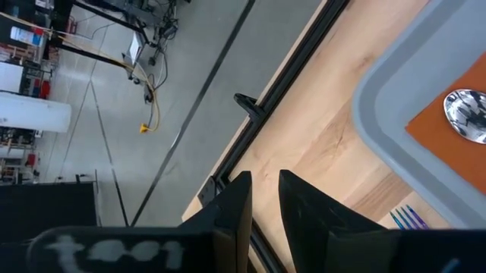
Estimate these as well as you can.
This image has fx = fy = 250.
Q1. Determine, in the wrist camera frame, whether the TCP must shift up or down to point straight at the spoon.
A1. Up.

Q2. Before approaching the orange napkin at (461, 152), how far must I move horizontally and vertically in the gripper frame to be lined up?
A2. 199 mm to the right, 37 mm down.

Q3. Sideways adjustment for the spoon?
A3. 188 mm to the right.

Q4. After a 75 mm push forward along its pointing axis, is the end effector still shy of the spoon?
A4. Yes.

